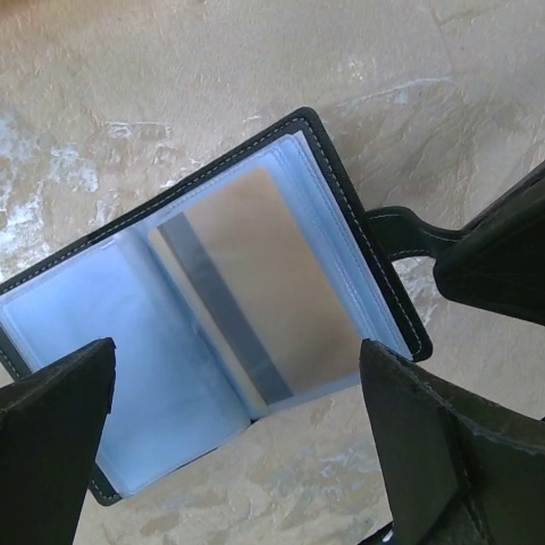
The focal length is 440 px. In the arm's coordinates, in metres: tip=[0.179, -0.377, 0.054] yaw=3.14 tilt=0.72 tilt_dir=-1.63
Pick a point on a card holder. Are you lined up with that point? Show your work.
Card holder: pixel (236, 290)
Going straight down, the gripper lands at: (235, 330)
Error right in the image ~ 0.000 m
Error up in the image ~ 0.016 m
Image right, in the arm's axes = (cos(yaw), sin(yaw)) = (cos(3.14), sin(3.14)) = (-1.000, 0.002)
Image up, in the arm's axes = (-sin(yaw), cos(yaw)) = (-0.002, -1.000)
Move = error right * image right + error up * image up = 0.000 * (-1.000, 0.002) + 0.016 * (-0.002, -1.000) = (0.000, -0.016) m
Goal = tip + move = (0.179, -0.377) + (0.000, -0.016) = (0.179, -0.393) m
Distance to move = sqrt(0.000**2 + (-0.016)**2) = 0.016 m
Lined up (within 0.02 m)? 0.016 < 0.02, so yes
